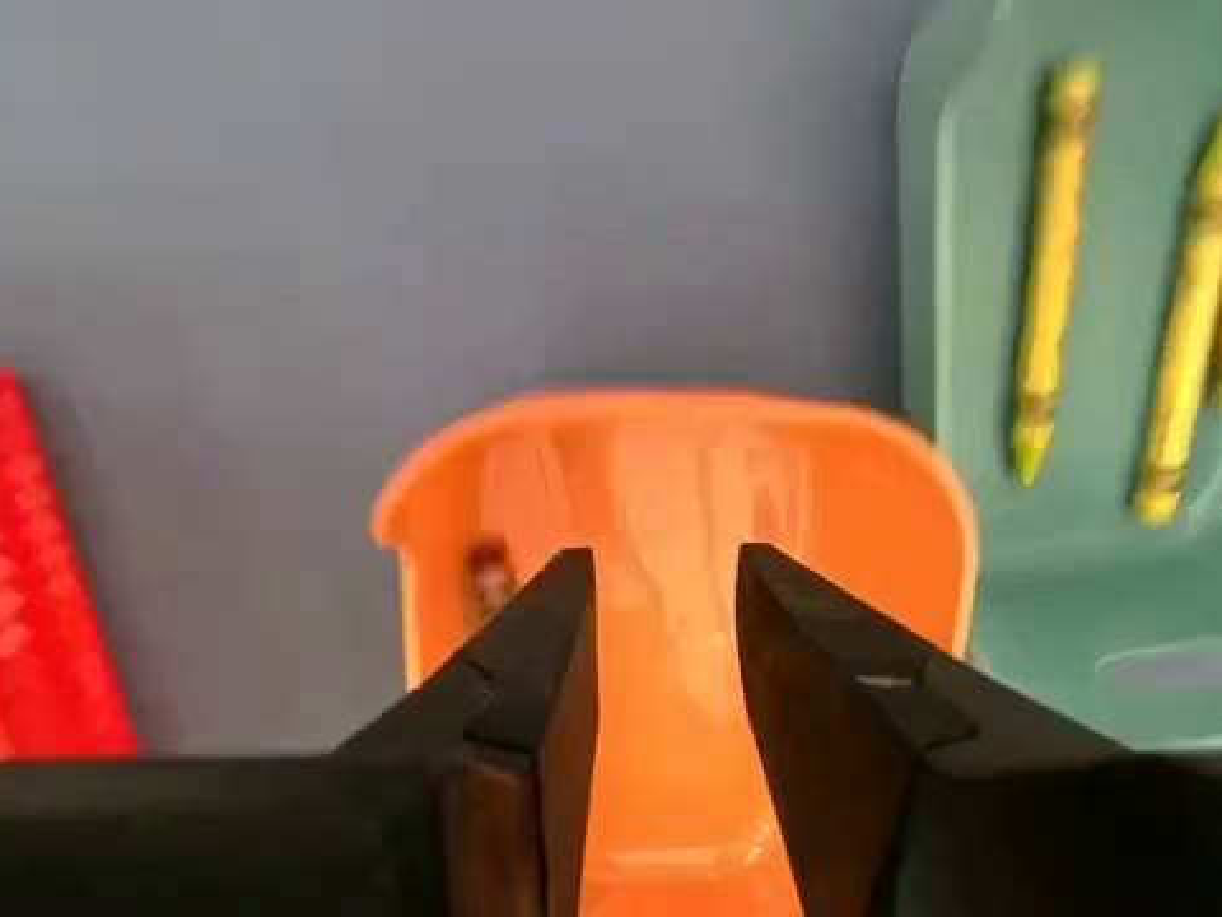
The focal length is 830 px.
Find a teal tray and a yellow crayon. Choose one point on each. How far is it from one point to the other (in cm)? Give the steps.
Teal tray: pixel (1200, 632), depth ≈ 17.7 cm
Yellow crayon: pixel (1070, 110), depth ≈ 16.3 cm
Difference in the image plane ≈ 11.3 cm
Depth difference = 17.7 - 16.3 = 1.4 cm
Distance = √(difference in the image plane² + depth difference²) = √(11.3² + 1.4²) = 11.4 cm
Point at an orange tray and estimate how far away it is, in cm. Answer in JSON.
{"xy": [650, 475], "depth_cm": 19.3}
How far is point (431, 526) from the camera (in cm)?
16.7
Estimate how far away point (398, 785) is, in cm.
3.5
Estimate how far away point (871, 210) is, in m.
0.178
